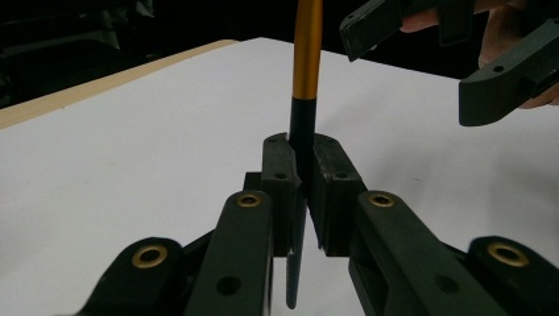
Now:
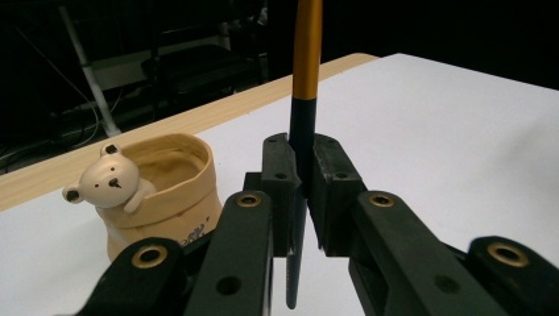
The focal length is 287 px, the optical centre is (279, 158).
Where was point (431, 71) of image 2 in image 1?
[286, 53]
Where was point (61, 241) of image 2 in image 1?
out of view
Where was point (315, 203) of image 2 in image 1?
on the gripper
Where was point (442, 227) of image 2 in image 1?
hidden
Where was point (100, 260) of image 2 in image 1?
out of view
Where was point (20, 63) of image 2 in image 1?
out of view
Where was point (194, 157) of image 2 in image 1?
out of view
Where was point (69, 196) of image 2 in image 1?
out of view
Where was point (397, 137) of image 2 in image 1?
[226, 118]
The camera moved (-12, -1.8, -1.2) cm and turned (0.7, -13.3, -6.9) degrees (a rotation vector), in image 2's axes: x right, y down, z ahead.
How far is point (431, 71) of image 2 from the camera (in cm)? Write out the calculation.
In image 1: (286, 53)
Lens distortion: small
Without the rotation = (286, 53) rotated by (-0.7, 13.3, 6.9) degrees = (367, 59)
Parallax in x = 367 - 431 = -64 px
Pixels from centre = 367 - 279 = 88 px
Depth = (focal length * move right - pixels from centre * move ahead) / parallax = (287 * (-12) - 88 * (-1.2)) / (-64) = (-3444 - (-105.6)) / (-64) = -3338.4 / (-64) = 52.2 cm
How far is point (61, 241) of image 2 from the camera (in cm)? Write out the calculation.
In image 1: out of view, so can't triangulate
Estimated depth ≈ 23.0 cm
